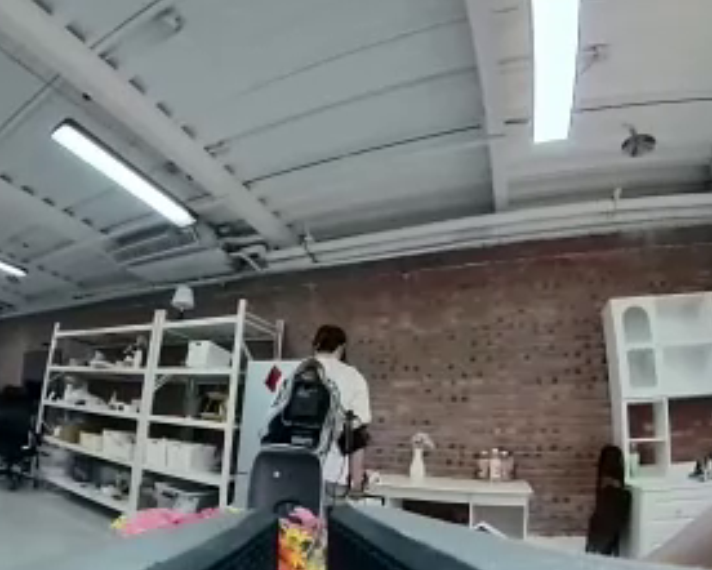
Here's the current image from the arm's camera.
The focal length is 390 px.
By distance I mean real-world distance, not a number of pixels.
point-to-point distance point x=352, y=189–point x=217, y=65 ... 1.50 m
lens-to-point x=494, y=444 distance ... 2.74 m
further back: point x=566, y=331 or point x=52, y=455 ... point x=52, y=455
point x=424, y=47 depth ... 1.99 m
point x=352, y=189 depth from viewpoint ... 3.25 m
